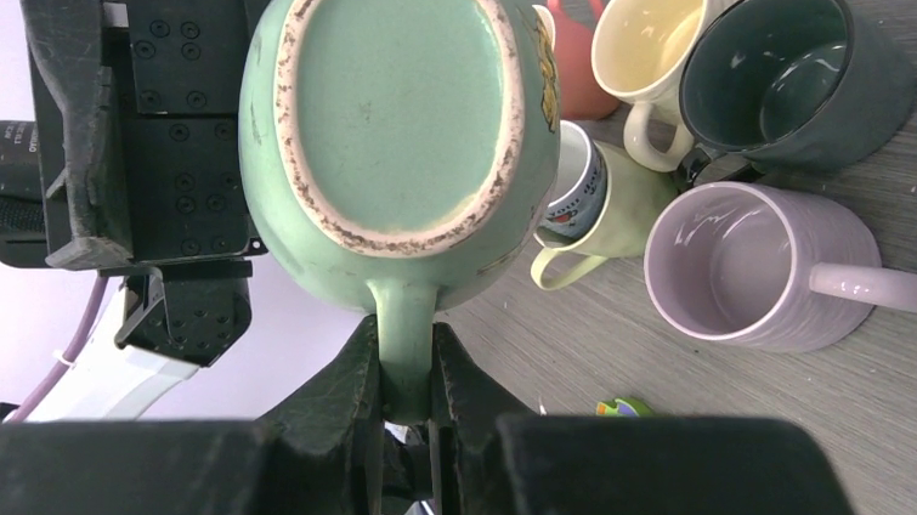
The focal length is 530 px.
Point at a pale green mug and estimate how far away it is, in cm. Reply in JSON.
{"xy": [397, 101], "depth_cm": 9.9}
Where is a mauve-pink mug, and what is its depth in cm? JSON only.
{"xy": [770, 279], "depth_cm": 34.7}
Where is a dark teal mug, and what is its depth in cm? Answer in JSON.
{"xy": [798, 77], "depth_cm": 33.6}
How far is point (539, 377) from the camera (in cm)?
52.6
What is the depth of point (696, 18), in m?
0.345
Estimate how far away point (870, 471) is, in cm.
29.3
